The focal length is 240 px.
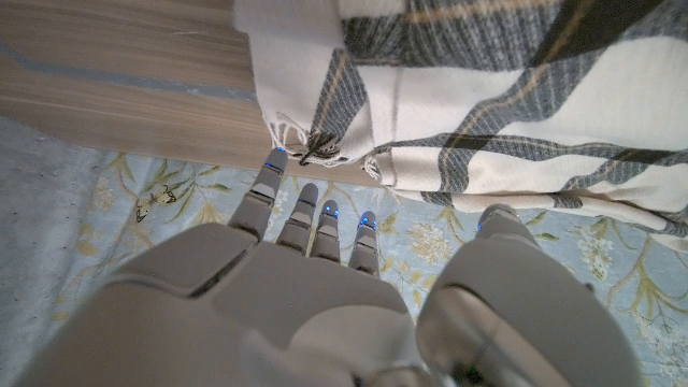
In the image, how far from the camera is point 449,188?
305 mm

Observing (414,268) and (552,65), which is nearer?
(552,65)

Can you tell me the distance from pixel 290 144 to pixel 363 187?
21.7 cm

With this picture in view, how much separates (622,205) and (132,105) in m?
0.645

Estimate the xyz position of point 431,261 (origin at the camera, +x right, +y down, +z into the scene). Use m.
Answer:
(0.166, 0.111, 0.477)

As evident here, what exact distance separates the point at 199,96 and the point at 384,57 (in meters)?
0.217

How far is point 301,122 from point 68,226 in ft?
1.814

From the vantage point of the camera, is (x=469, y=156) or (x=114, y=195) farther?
(x=114, y=195)

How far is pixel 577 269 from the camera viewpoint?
48.6 centimetres

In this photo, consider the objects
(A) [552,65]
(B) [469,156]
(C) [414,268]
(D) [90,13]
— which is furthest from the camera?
(C) [414,268]

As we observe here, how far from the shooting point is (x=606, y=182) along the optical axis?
0.974 ft

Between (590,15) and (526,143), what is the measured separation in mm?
166

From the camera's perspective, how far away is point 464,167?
0.301 m

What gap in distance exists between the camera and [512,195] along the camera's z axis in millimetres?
331

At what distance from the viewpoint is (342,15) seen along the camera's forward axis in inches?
4.21

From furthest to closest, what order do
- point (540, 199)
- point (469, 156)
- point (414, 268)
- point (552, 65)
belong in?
1. point (414, 268)
2. point (540, 199)
3. point (469, 156)
4. point (552, 65)

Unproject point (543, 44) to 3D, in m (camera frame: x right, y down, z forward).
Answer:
(0.085, -0.064, 0.105)

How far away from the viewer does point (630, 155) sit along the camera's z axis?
237 millimetres

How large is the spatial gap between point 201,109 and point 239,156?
0.143 meters

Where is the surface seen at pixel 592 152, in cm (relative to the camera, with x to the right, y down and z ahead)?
(23.9, -4.5, 23.4)

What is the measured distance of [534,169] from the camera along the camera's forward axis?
283 millimetres

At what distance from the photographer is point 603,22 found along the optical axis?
0.097m
